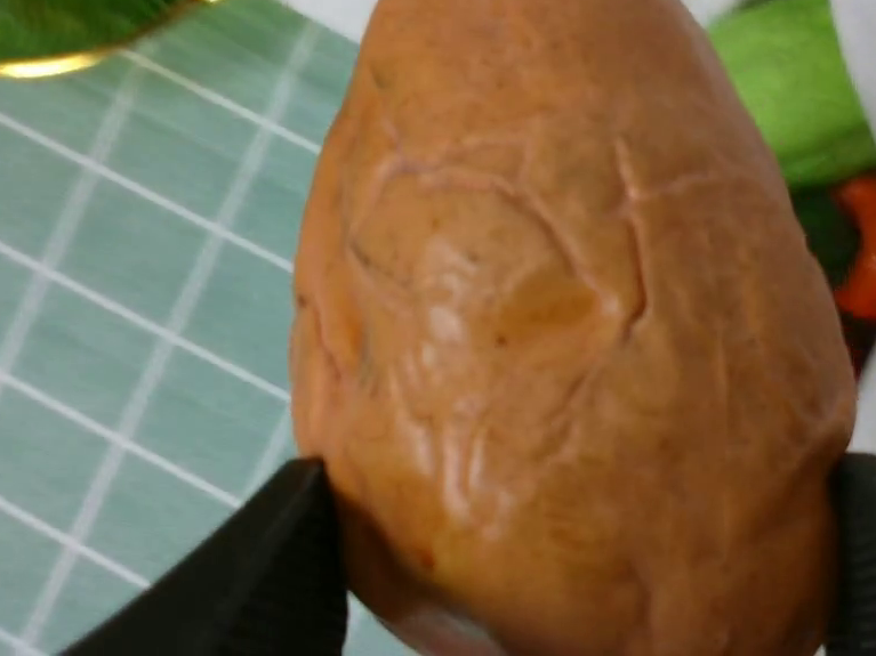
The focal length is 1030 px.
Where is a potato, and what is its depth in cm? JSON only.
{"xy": [570, 291], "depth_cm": 9.4}
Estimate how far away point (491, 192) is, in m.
0.097
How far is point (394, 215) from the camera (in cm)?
10.1
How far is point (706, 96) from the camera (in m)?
0.109
